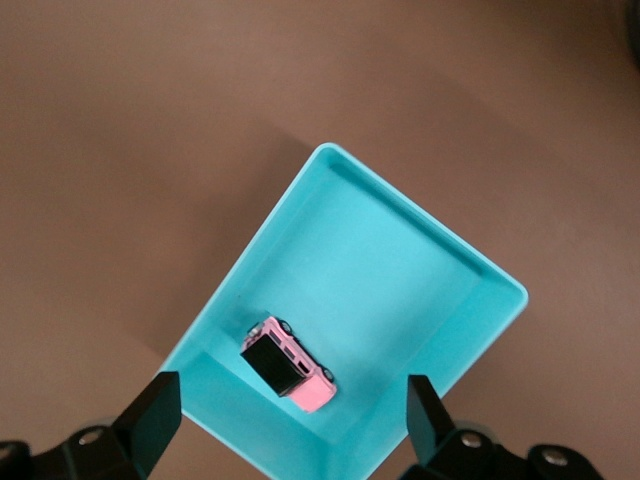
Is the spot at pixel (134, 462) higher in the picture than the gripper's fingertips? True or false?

False.

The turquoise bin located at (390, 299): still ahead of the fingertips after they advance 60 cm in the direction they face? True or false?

False.

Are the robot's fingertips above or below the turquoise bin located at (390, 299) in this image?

Below.

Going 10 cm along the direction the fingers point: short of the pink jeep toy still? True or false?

True.

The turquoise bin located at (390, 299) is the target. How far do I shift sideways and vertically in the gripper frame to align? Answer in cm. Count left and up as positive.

[-9.5, -4.4]

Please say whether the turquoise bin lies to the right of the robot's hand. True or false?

True.

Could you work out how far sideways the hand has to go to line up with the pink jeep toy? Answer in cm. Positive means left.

+4.3

